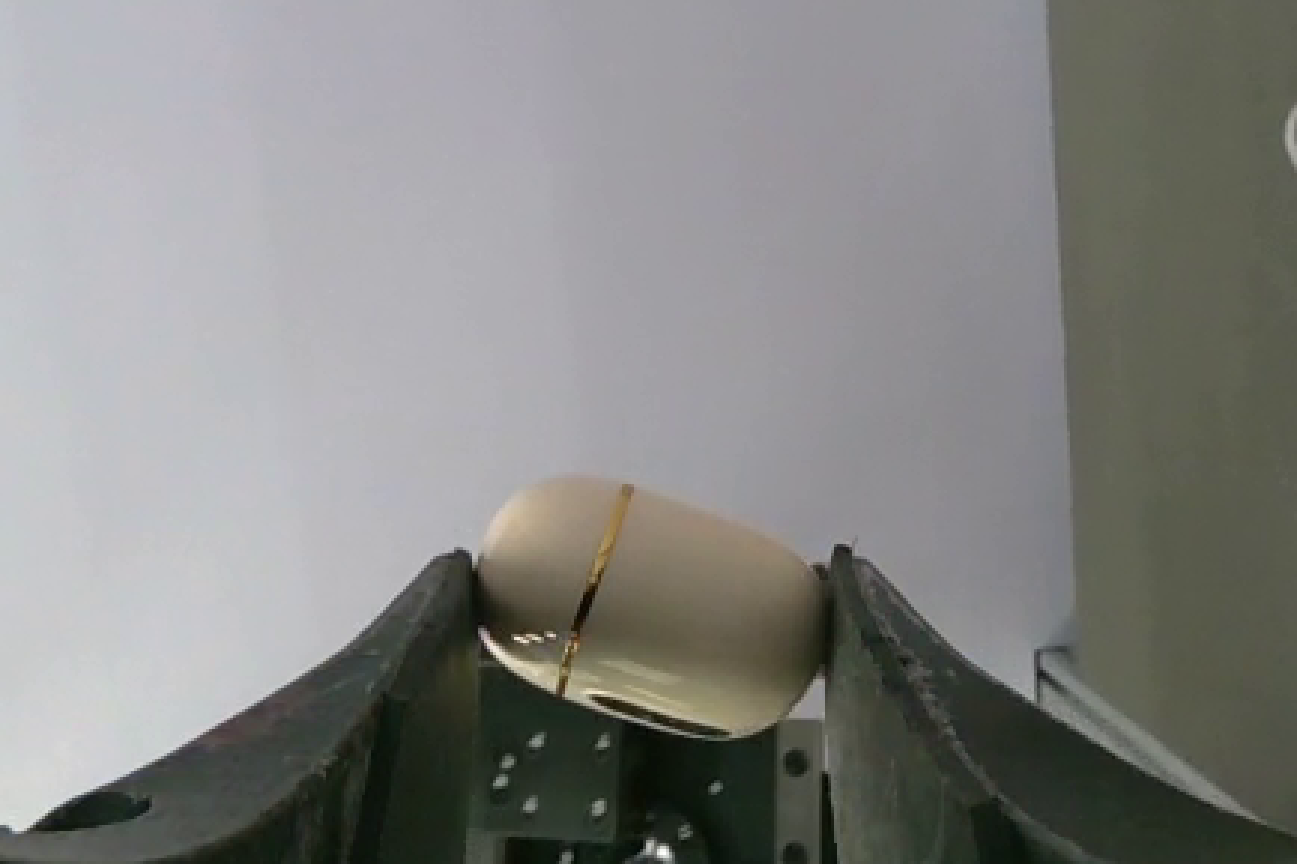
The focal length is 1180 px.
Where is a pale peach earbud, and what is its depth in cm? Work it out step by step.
Location: (638, 605)
Edges: (483, 548), (817, 671)
Apparent span = √((817 − 483)² + (671 − 548)²) = 356 px
Actual span ≈ 4.3 cm
Distance = focal length × actual span / apparent span = 1180 × 4.3 / 356 = 14.3 cm
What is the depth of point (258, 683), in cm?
70.3
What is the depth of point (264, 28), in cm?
66.4
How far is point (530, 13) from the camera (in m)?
0.68
